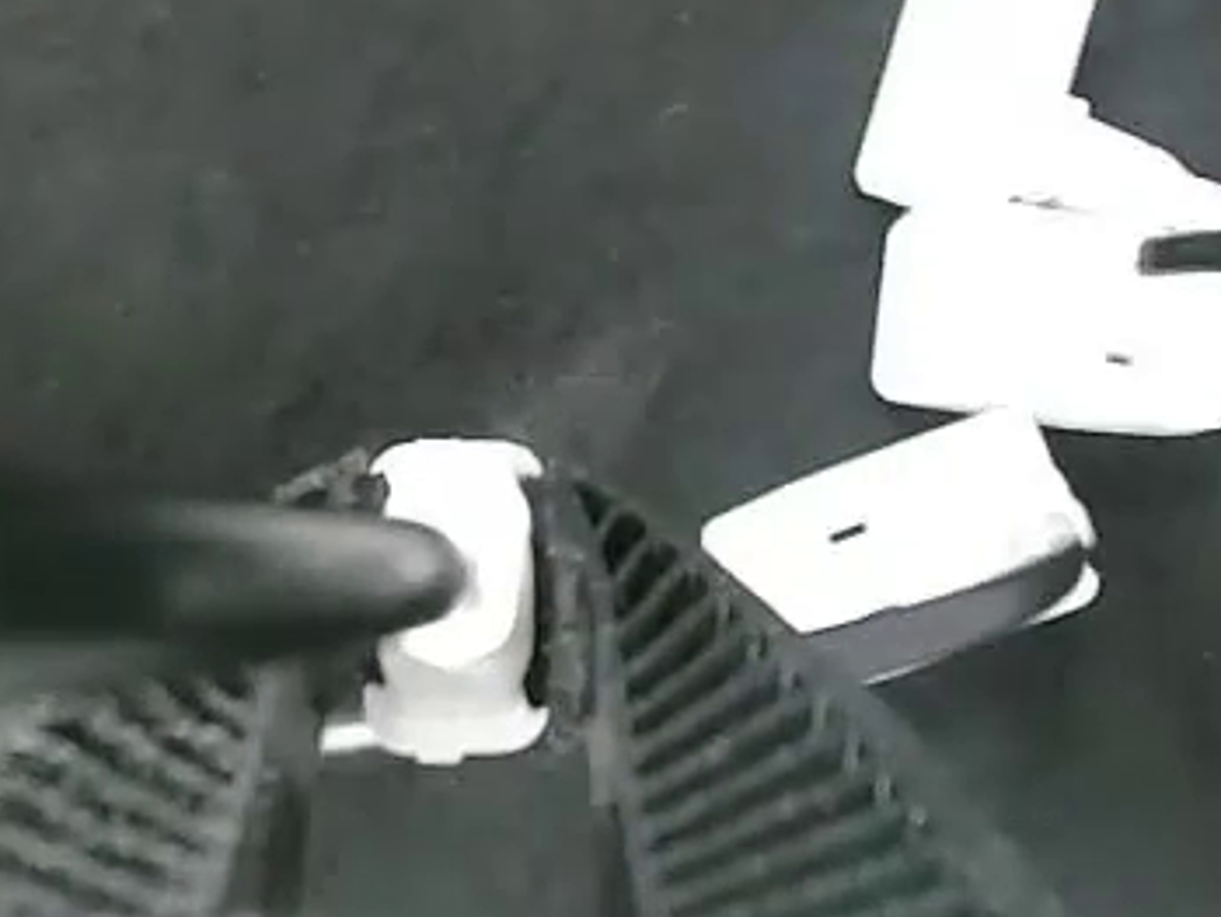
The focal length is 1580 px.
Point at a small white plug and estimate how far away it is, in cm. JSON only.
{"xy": [458, 667], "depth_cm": 12.4}
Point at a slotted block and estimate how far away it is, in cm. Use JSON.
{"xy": [891, 524], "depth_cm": 22.6}
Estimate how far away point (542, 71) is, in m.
0.25
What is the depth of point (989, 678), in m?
0.24
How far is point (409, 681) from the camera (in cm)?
12.6
